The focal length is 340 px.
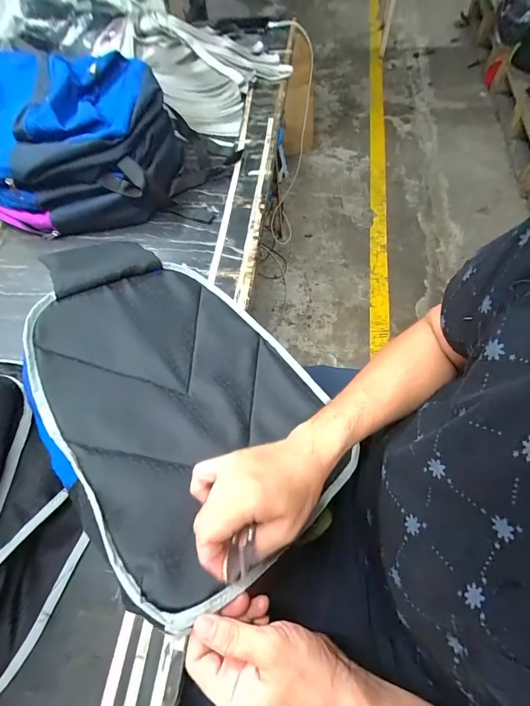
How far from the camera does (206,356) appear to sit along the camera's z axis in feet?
1.60

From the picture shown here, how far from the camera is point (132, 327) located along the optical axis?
0.49 meters

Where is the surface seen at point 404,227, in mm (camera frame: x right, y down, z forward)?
(638, -576, 1574)

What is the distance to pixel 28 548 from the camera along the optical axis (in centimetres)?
41.0

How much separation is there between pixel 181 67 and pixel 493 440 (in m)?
1.05

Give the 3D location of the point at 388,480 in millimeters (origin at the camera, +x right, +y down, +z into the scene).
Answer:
(122, 125, 338)

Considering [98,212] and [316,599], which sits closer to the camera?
[316,599]

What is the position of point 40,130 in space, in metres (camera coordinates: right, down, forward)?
(-0.413, -0.409, 0.630)

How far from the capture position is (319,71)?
2267 mm

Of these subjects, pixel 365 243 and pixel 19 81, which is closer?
pixel 19 81

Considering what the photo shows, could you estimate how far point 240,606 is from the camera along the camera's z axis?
310mm

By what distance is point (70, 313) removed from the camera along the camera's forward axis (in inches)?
18.52

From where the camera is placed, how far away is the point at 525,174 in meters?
1.55

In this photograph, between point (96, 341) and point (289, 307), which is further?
point (289, 307)

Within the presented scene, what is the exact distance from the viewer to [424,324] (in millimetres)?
410

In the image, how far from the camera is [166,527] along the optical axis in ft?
1.13

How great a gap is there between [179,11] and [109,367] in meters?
1.60

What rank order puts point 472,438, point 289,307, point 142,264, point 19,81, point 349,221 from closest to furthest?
point 472,438 < point 142,264 < point 19,81 < point 289,307 < point 349,221

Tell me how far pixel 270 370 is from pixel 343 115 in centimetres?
217.7

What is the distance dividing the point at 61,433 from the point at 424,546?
38.3 cm

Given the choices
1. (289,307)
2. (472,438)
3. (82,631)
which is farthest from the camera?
(289,307)

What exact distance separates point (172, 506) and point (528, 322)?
0.35m

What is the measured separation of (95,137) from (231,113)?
360 mm
